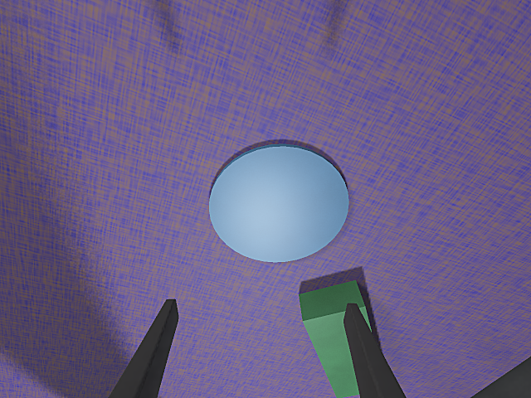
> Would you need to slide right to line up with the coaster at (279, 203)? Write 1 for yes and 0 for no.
1
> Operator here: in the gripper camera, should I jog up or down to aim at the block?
down
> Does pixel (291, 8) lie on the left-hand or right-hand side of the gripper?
right
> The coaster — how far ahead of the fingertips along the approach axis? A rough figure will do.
0.10 m
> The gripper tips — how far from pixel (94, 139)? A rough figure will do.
0.14 m
